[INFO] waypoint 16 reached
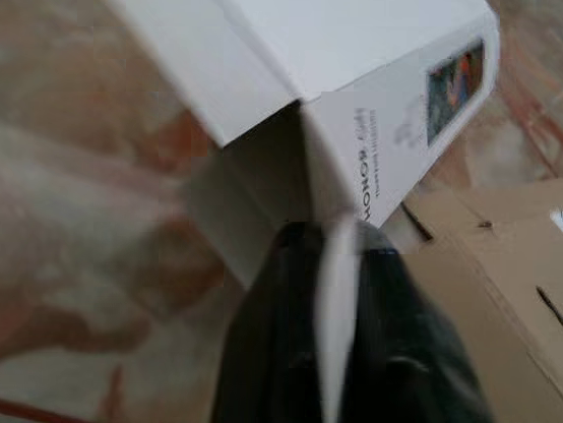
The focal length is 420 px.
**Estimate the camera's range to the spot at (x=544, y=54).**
47.3 cm

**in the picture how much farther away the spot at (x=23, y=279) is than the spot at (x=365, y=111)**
2.1 cm

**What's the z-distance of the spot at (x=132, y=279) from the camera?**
13.7 cm

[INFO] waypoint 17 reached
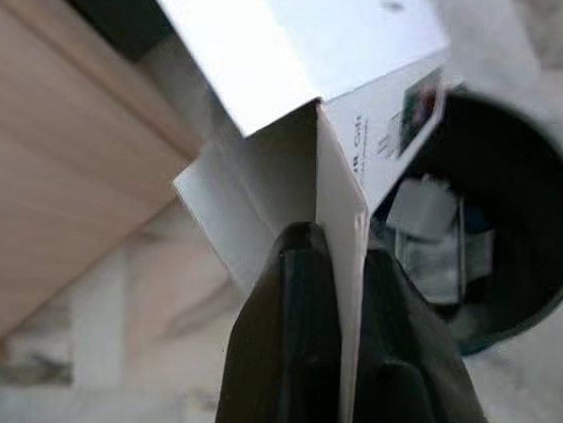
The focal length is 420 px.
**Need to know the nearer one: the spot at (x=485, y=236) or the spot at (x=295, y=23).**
the spot at (x=295, y=23)

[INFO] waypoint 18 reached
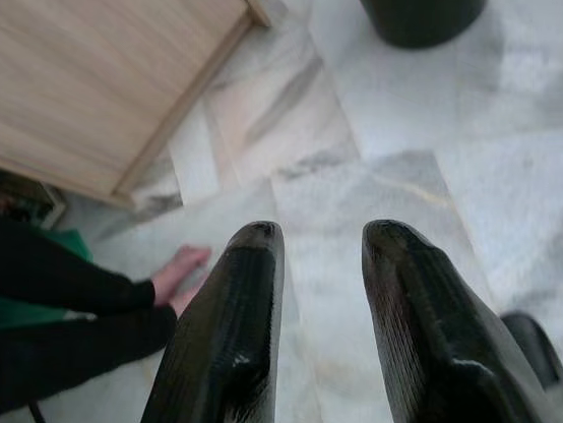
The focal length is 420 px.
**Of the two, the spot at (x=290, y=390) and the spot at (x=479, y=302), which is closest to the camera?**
the spot at (x=479, y=302)

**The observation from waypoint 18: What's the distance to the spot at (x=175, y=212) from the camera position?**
99.5 cm

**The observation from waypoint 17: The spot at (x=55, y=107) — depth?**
43.8 cm

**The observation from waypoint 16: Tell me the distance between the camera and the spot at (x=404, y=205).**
20.5 cm

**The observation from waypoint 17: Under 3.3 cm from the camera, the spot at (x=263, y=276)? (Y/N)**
N

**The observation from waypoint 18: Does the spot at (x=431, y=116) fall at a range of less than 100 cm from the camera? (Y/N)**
Y

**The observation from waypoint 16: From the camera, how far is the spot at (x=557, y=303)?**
18.5 cm

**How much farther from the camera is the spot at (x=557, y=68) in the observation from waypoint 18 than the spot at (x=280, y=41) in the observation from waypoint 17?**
61.7 cm

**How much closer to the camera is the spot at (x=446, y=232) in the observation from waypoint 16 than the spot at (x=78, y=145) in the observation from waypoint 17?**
30.5 cm

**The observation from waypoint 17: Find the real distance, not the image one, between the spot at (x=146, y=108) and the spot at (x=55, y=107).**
11.4 cm

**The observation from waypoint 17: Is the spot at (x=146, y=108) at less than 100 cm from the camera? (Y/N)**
Y

